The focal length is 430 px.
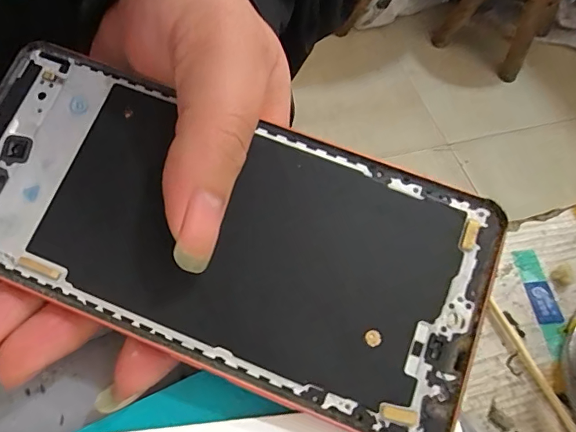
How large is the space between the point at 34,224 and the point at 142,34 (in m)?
0.066

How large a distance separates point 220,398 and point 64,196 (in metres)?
0.077

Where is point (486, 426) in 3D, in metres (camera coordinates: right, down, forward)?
(0.059, 0.064, 0.139)

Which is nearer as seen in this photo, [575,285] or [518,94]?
[575,285]

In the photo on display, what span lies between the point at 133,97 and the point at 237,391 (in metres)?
0.097

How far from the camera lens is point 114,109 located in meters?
0.135

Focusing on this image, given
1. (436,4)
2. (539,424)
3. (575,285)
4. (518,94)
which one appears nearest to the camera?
(539,424)

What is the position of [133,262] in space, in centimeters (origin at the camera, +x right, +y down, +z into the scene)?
(-4.6, 1.4, 12.3)

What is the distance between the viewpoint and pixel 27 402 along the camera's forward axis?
0.120 meters

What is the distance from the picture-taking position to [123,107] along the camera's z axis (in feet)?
0.444

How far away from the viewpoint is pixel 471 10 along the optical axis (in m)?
1.231

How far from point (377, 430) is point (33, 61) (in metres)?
0.155

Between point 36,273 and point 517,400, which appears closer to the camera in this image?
point 36,273

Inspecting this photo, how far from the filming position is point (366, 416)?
118 millimetres

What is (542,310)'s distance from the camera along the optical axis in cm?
16.1

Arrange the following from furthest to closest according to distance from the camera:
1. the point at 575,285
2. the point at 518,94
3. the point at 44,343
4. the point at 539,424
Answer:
the point at 518,94
the point at 575,285
the point at 539,424
the point at 44,343

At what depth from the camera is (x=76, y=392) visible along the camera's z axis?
0.123m

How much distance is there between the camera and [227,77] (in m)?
0.118

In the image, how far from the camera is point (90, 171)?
0.130 meters

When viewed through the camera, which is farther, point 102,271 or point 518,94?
point 518,94

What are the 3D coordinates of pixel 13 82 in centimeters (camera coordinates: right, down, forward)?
(-9.2, -4.5, 13.6)

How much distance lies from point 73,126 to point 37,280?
50 mm
